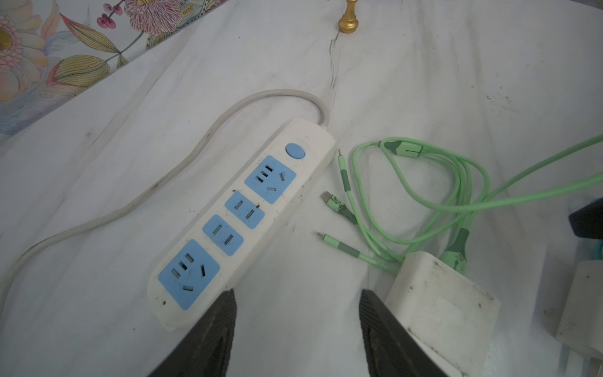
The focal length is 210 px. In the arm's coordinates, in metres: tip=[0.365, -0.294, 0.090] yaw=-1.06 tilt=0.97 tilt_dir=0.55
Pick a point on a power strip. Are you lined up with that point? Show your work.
Power strip: pixel (208, 261)
Going straight down, the gripper lands at: (304, 304)
Gap right in the picture ≈ -0.070 m
Gap up in the picture ≈ 0.027 m
Picture right, in the arm's axes = (cos(yaw), sin(yaw)) = (cos(-1.06), sin(-1.06)) = (0.489, -0.872)
Picture up, in the arm's axes = (-sin(yaw), cos(yaw)) = (0.872, 0.489)
Move = gap right · picture right + gap up · picture up = -0.070 · (0.489, -0.872) + 0.027 · (0.872, 0.489) = (-0.011, 0.074) m
Goal = tip + move = (0.365, -0.294) + (-0.011, 0.074) = (0.354, -0.220) m
Distance to move = √((-0.011)² + 0.074²) = 0.075 m
Lined up (within 0.02 m)? 0.075 ≥ 0.02, so no
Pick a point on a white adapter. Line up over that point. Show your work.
White adapter: pixel (447, 312)
Going straight down, the gripper lands at: (304, 304)
Gap right in the picture ≈ 0.088 m
Gap up in the picture ≈ -0.004 m
Picture right, in the arm's axes = (cos(yaw), sin(yaw)) = (cos(-1.06), sin(-1.06)) = (0.489, -0.872)
Picture up, in the arm's axes = (-sin(yaw), cos(yaw)) = (0.872, 0.489)
Move = gap right · picture right + gap up · picture up = 0.088 · (0.489, -0.872) + (-0.004) · (0.872, 0.489) = (0.040, -0.079) m
Goal = tip + move = (0.365, -0.294) + (0.040, -0.079) = (0.405, -0.373) m
Distance to move = √(0.040² + (-0.079)²) = 0.089 m
Lined up before moving (within 0.02 m)? 0.089 ≥ 0.02, so no
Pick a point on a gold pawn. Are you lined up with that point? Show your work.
Gold pawn: pixel (348, 22)
Going straight down, the gripper lands at: (304, 304)
Gap right in the picture ≈ 0.069 m
Gap up in the picture ≈ 0.334 m
Picture right, in the arm's axes = (cos(yaw), sin(yaw)) = (cos(-1.06), sin(-1.06)) = (0.489, -0.872)
Picture up, in the arm's axes = (-sin(yaw), cos(yaw)) = (0.872, 0.489)
Move = gap right · picture right + gap up · picture up = 0.069 · (0.489, -0.872) + 0.334 · (0.872, 0.489) = (0.325, 0.103) m
Goal = tip + move = (0.365, -0.294) + (0.325, 0.103) = (0.690, -0.191) m
Distance to move = √(0.325² + 0.103²) = 0.341 m
Lined up (within 0.02 m)? 0.341 ≥ 0.02, so no
